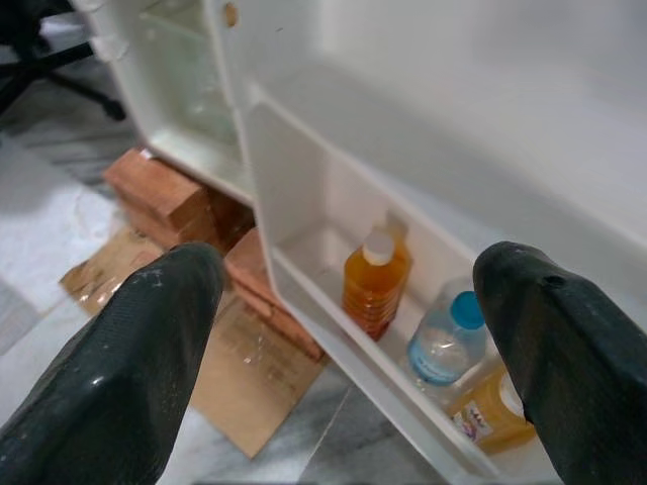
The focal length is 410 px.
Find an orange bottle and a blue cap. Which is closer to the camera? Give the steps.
Orange bottle: pixel (376, 285), depth ≈ 42.1 cm
Blue cap: pixel (466, 311), depth ≈ 36.8 cm
Comparison: 36.8 < 42.1
Closer: blue cap
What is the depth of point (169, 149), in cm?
81.5
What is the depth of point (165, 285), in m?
0.07
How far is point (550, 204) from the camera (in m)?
0.25
